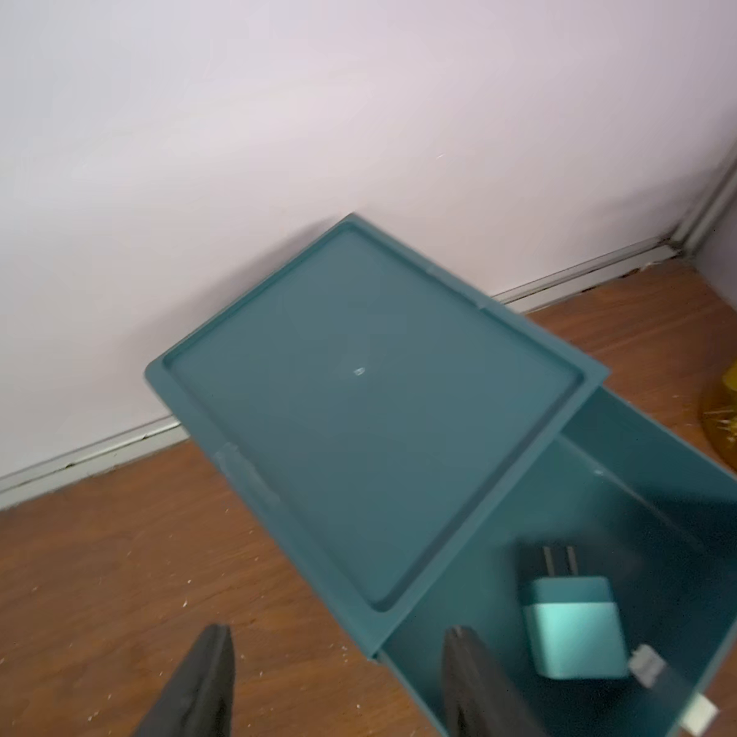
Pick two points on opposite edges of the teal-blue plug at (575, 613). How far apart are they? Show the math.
Real span ≈ 4.9 cm
Edges: (526, 624), (617, 605)
Span in the image = √((617 - 526)² + (624 - 605)²) = 93 px
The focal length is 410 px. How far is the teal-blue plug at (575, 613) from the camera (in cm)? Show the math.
Depth = focal length · real span / span in the image = 410 · 4.9 / 93 = 21.6 cm
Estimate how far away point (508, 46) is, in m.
0.321
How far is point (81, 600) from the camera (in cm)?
40.4
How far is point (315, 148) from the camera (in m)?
0.332
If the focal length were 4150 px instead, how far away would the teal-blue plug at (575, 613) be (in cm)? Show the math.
Depth = focal length · real span / span in the image = 4150 · 4.9 / 93 = 218.7 cm
